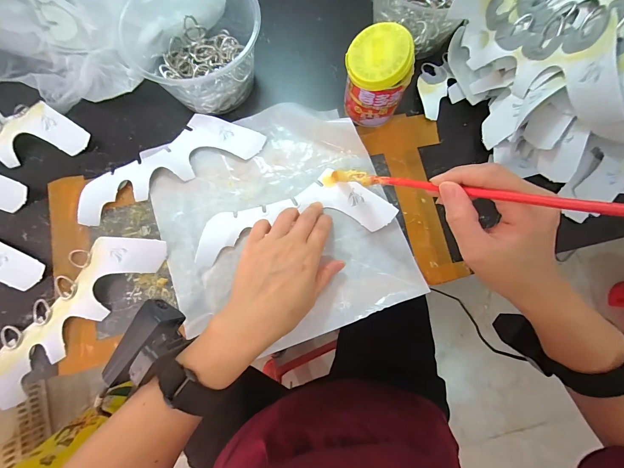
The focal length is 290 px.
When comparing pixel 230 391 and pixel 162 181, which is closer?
pixel 162 181

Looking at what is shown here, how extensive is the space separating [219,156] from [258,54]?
0.155m

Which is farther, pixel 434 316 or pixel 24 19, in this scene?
pixel 434 316

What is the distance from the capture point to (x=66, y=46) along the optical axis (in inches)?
14.36

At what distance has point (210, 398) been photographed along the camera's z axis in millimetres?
535

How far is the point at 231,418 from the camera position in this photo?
0.533 metres

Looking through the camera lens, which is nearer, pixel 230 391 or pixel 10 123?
pixel 10 123

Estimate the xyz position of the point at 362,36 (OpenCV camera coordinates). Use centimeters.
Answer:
(5.1, -20.2, 30.0)

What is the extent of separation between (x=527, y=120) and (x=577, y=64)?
2.37 inches

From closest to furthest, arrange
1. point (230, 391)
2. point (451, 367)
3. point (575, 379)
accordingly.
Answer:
point (575, 379) < point (230, 391) < point (451, 367)

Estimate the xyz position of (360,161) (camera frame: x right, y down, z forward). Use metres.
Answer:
(0.058, -0.087, 0.351)

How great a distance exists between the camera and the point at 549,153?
0.299 meters

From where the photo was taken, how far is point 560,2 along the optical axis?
0.981ft

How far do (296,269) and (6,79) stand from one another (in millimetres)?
456

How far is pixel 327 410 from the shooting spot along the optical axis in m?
0.365

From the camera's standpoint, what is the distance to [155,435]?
0.223 metres

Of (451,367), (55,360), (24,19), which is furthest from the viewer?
(451,367)

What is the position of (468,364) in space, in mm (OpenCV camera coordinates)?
(525, 437, 989)

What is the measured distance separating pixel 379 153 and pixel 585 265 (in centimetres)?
123.0

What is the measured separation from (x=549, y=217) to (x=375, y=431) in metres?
0.297

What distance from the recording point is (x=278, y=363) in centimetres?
92.8

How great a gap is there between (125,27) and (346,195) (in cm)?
31.4

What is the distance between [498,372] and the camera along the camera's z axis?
99.8 cm
